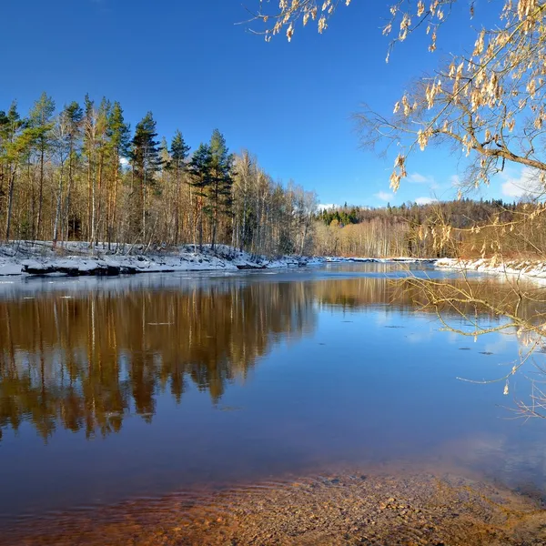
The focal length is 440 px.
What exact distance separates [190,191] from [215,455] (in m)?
56.8

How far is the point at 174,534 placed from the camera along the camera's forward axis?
3.77 m

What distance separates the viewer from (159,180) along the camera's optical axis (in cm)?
6191

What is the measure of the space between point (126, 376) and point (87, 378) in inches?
27.6

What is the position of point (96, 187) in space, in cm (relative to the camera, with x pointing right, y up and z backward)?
(-1991, 972, -5012)

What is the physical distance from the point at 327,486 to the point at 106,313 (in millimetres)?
13791

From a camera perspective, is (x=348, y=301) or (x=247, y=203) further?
(x=247, y=203)

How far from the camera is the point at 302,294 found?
24.7 m

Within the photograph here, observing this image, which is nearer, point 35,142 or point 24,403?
point 24,403

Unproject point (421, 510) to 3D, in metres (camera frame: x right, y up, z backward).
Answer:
(1.39, -2.22, -4.14)

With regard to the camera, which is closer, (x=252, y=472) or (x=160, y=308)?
(x=252, y=472)

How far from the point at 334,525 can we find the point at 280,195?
7396cm

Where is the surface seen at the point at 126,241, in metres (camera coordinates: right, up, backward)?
(-16.69, 3.59, -50.66)

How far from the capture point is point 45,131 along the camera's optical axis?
40.1 metres

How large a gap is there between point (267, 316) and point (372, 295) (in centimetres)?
1020

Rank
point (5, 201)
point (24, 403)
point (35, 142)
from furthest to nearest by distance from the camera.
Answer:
point (5, 201) → point (35, 142) → point (24, 403)

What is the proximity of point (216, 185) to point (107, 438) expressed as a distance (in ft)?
172

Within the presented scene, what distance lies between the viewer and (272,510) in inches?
163

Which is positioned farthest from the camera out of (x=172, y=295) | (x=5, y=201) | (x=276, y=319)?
(x=5, y=201)

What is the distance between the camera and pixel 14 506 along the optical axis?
4180 mm

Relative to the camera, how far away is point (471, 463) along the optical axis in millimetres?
5156

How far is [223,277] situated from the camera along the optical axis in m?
39.3

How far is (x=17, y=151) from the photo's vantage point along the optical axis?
3875cm
